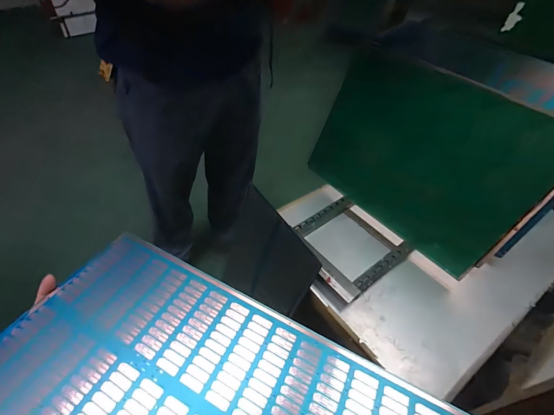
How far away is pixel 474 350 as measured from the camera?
58.3 centimetres

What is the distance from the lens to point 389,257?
67.7 centimetres

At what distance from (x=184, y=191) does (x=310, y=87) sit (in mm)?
1134

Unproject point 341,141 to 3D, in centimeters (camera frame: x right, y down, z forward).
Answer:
(14.9, -15.7, 77.0)

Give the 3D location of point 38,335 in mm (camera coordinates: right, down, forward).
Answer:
(-254, 136, 313)

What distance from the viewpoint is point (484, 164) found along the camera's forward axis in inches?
23.39

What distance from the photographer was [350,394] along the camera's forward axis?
12.94 inches

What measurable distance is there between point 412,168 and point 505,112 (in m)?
0.174

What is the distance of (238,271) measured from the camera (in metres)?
0.777

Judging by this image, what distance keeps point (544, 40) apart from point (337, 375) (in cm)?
217.2

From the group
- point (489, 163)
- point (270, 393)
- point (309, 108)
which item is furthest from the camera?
point (309, 108)

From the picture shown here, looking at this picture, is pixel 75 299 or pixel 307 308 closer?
pixel 75 299

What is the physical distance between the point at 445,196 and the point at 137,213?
130.1 cm

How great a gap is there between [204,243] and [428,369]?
2.642 feet

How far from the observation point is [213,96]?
690mm

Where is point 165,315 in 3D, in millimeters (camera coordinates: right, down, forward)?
(-132, 128, 363)

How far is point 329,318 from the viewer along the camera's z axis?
608 mm

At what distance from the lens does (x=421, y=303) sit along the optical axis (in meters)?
0.640

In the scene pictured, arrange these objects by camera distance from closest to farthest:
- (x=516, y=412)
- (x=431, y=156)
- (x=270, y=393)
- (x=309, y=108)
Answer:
(x=270, y=393) < (x=516, y=412) < (x=431, y=156) < (x=309, y=108)

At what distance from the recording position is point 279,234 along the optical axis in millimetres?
646

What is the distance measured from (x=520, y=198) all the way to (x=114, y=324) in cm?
62.9

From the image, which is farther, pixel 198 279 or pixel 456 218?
pixel 456 218
